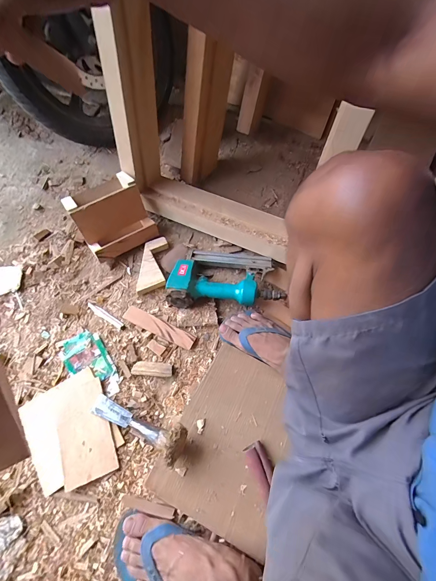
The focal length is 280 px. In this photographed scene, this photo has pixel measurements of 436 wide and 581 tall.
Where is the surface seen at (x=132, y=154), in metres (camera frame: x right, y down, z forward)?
(-0.211, -0.336, 0.684)

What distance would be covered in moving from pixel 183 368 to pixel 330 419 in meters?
0.311

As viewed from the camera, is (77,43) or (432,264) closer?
(432,264)

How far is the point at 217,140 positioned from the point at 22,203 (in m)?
0.623

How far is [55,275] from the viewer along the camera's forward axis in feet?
2.248

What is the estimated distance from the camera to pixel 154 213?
780 mm

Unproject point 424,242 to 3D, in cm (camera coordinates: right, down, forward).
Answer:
(16.5, -3.8, 22.1)

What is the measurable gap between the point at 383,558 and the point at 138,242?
0.687m

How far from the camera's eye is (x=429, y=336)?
26.9 cm

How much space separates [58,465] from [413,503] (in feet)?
1.726

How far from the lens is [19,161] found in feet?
2.865

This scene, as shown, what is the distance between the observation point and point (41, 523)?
0.458 meters

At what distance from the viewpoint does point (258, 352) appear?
54.2 cm

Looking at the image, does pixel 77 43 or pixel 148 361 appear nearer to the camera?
pixel 148 361

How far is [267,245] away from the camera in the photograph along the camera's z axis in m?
0.673

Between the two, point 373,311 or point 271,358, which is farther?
point 271,358

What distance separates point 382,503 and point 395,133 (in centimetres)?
38.2

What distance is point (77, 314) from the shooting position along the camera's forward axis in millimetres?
640

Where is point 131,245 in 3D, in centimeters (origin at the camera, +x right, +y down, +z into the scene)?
(-22.0, -11.3, 70.6)

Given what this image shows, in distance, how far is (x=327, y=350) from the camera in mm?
296

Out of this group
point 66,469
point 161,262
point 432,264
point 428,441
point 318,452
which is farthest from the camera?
point 161,262

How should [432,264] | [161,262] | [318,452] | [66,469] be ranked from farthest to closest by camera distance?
1. [161,262]
2. [66,469]
3. [318,452]
4. [432,264]

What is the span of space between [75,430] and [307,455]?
40.8 centimetres
